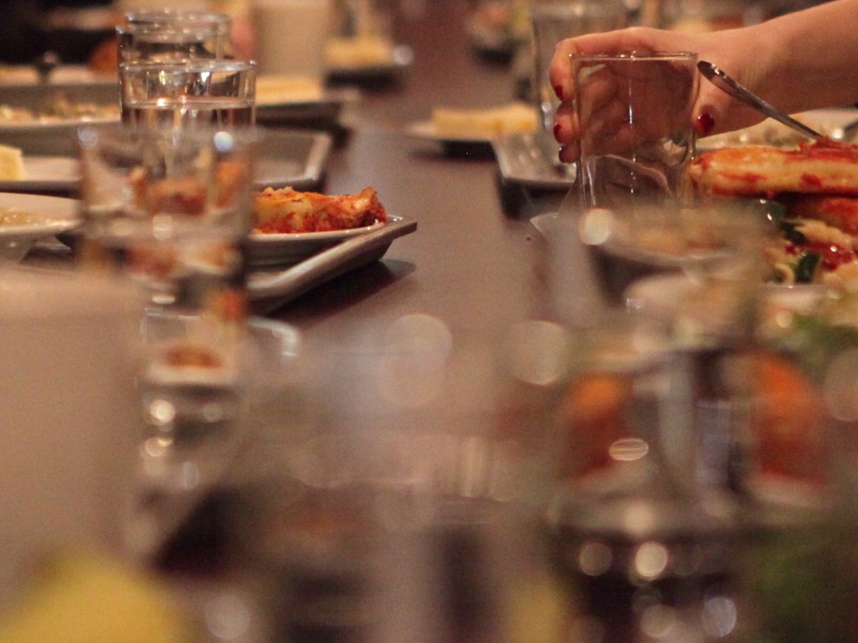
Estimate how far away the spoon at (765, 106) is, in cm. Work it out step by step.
Opposite edges: (698, 62), (821, 139)
True size across the line of sight ≈ 11.0 cm
Size in the image = √((821 − 698)² + (139 − 62)²) = 145 px
Focal length ≈ 1980 px
Distance = focal length × true size / size in the image = 1980 × 11.0 / 145 = 150.2 cm
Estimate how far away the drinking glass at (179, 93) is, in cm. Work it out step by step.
Opposite edges: (120, 92), (255, 94)
True size across the line of sight ≈ 11.7 cm
Size in the image = √((255 − 120)² + (94 − 92)²) = 135 px
Distance = focal length × true size / size in the image = 1980 × 11.7 / 135 = 171.6 cm
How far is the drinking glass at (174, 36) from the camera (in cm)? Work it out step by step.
Opposite edges: (118, 37), (230, 32)
True size across the line of sight ≈ 11.5 cm
Size in the image = √((230 − 118)² + (37 − 32)²) = 112 px
Distance = focal length × true size / size in the image = 1980 × 11.5 / 112 = 203.3 cm
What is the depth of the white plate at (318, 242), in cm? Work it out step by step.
Opposite edges: (247, 239), (405, 220)
True size across the line of sight ≈ 11.0 cm
Size in the image = √((405 − 247)² + (239 − 220)²) = 159 px
Distance = focal length × true size / size in the image = 1980 × 11.0 / 159 = 137.0 cm
